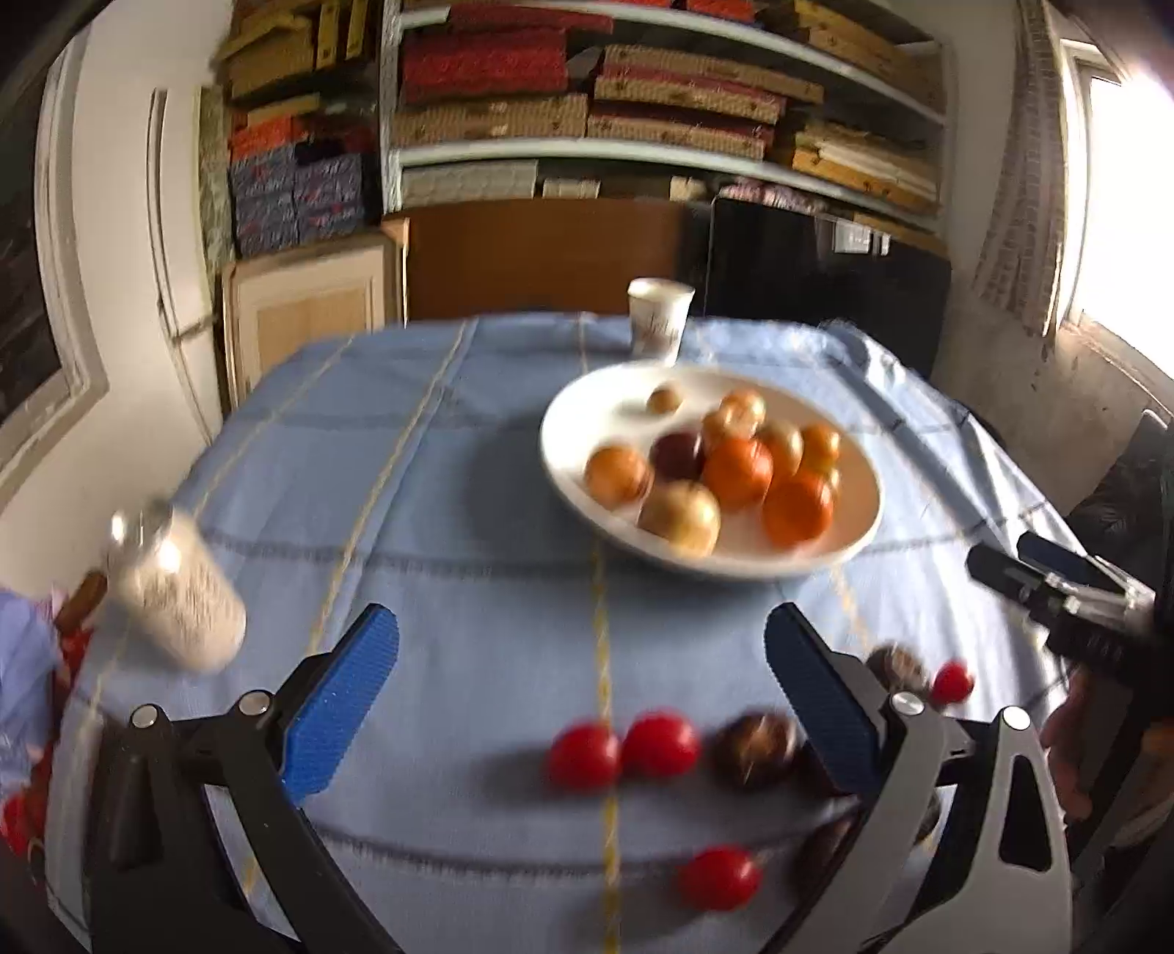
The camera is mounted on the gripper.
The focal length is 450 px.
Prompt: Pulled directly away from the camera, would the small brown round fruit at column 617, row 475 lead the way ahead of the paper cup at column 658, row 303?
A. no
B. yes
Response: A. no

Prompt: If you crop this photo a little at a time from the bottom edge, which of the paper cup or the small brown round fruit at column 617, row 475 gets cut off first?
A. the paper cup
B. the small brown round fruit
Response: B. the small brown round fruit

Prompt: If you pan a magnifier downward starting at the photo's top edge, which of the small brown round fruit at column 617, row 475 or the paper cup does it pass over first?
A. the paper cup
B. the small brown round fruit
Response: A. the paper cup

